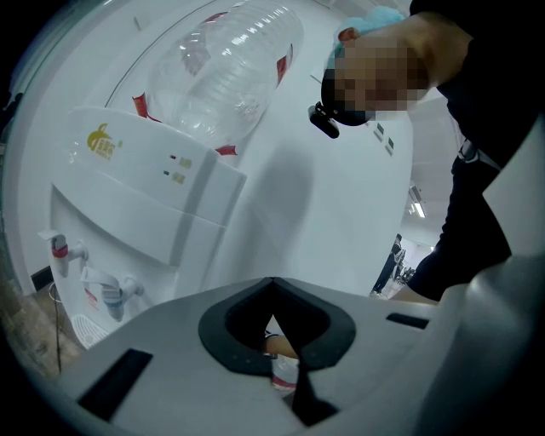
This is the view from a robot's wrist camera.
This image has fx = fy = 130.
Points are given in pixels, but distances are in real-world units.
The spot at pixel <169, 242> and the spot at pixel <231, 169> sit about 7.6 centimetres from each other.
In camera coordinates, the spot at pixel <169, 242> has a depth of 8.6 centimetres.
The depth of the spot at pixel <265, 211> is 40.1 centimetres.
